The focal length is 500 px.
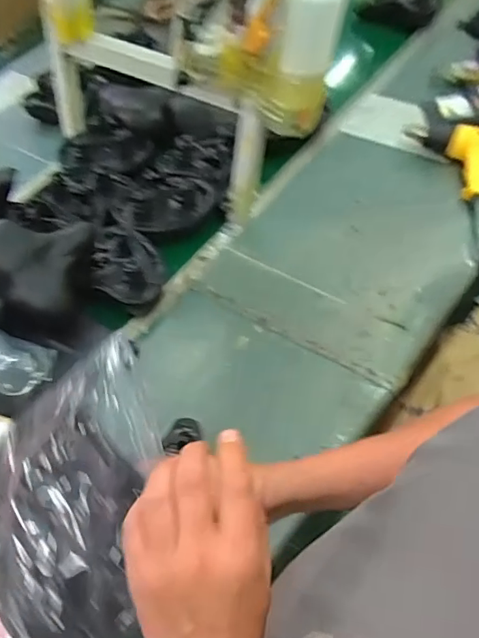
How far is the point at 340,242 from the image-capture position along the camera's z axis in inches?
55.05

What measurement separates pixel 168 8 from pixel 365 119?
0.897m

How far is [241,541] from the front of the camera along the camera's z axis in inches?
11.22

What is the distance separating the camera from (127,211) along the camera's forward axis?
1.301 meters

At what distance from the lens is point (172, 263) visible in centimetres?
135.2

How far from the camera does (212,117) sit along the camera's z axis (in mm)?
1522

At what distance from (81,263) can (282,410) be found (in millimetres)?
531

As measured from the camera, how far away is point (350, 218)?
4.790 feet

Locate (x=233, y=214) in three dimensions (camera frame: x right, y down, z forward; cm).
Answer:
(-3.5, -23.5, 136.9)

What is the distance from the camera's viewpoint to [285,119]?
1180 millimetres

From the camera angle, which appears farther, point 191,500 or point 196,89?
point 196,89

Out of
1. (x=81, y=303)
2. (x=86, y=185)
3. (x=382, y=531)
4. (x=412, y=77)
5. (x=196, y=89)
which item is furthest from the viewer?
(x=412, y=77)

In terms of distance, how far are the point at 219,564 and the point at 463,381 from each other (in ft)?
4.967

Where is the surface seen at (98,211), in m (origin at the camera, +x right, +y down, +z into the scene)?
(-0.366, -0.259, 1.323)

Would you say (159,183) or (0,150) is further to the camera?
(0,150)

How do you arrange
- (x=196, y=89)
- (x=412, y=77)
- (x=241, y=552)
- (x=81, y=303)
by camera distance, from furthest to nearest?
1. (x=412, y=77)
2. (x=196, y=89)
3. (x=81, y=303)
4. (x=241, y=552)

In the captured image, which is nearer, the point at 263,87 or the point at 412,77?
the point at 263,87

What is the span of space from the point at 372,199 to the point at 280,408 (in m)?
0.684

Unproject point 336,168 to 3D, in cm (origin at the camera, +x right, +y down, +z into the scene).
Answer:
(22.7, -36.6, 157.3)

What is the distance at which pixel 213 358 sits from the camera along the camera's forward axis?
111.7cm

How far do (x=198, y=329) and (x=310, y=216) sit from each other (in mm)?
460

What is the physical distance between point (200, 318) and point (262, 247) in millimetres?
253

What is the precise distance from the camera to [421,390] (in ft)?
5.404
